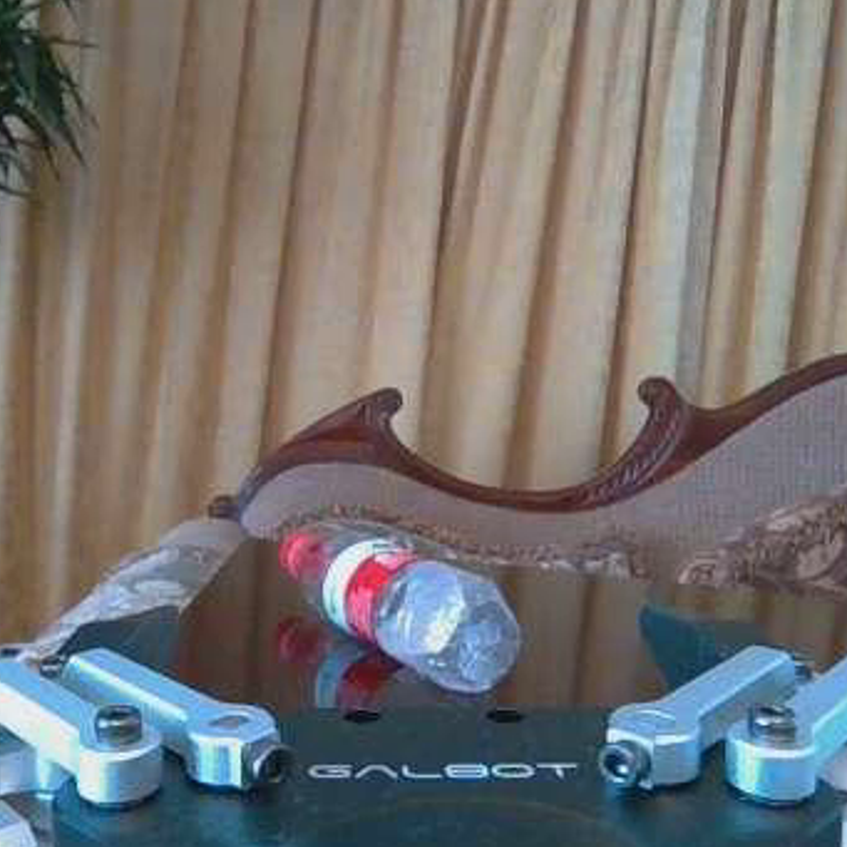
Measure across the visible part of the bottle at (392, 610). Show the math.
Physical size: about 5.9 cm
Edges: (373, 645), (423, 556)
Size in pixels = sqrt((423 - 373)^2 + (645 - 556)^2) = 102 px
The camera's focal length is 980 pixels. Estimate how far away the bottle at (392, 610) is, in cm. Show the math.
Distance = focal length * physical size / size in pixels = 980 * 5.9 / 102 = 56.7 cm
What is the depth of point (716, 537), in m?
1.894
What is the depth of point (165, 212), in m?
2.549
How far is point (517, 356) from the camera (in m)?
2.536
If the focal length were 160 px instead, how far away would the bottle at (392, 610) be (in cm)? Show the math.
Distance = focal length * physical size / size in pixels = 160 * 5.9 / 102 = 9.3 cm
